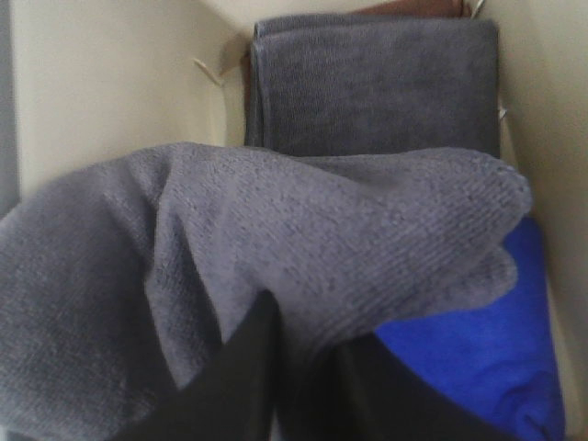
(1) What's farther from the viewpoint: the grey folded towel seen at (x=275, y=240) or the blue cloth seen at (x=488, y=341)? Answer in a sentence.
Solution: Of the grey folded towel seen at (x=275, y=240) and the blue cloth seen at (x=488, y=341), the camera is farther from the blue cloth.
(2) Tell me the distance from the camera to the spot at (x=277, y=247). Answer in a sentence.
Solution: The spot at (x=277, y=247) has a depth from the camera of 4.1 in.
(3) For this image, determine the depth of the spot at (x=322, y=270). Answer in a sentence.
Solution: Along the camera's viewing axis, the spot at (x=322, y=270) is 3.7 in out.
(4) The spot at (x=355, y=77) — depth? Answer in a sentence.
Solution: Along the camera's viewing axis, the spot at (x=355, y=77) is 12.0 in out.
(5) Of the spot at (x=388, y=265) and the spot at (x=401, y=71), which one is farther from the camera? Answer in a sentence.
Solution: Given the spot at (x=401, y=71) and the spot at (x=388, y=265), the farther one from the lens is the spot at (x=401, y=71).
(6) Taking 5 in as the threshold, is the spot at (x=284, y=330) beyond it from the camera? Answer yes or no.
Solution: No
